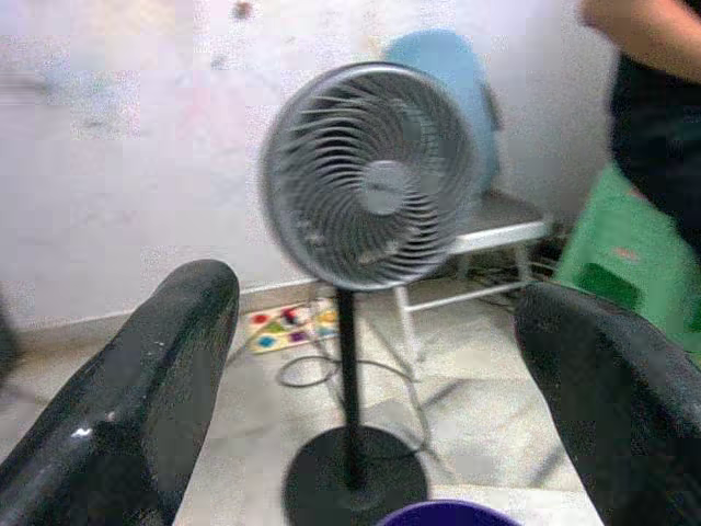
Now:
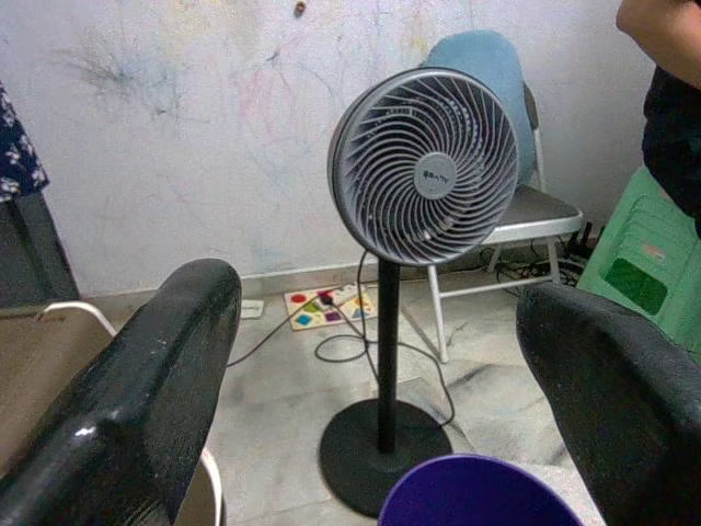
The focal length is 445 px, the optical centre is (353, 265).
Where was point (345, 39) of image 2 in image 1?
[295, 41]
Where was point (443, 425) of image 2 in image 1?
[416, 451]
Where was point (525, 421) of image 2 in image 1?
[503, 440]
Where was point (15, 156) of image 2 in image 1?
out of view
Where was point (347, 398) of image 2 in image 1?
[314, 427]
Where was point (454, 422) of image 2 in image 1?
[428, 446]
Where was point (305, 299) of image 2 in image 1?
[266, 319]
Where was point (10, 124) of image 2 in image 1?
out of view
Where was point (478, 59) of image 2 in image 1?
[435, 59]
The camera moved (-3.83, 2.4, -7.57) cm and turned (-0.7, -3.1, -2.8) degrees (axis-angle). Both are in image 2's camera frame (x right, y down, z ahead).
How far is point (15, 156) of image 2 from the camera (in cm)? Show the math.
Same point in image 1: out of view, so can't triangulate
Estimated depth: about 87.0 cm
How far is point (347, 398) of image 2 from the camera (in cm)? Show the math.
Same point in image 1: (314, 427)
Lens distortion: small
Without the rotation = (314, 427) rotated by (0.7, 3.1, 2.8) degrees = (331, 419)
Shift in y = 419 - 398 = 21 px
Pixels from centre = 419 - 265 = 154 px
Depth = (focal length * move down - pixels from centre * move ahead) / shift = (445 * 2.4 - 154 * (-7.57)) / 21 = (1068 - (-1165.78)) / 21 = 2233.78 / 21 = 106.4 cm
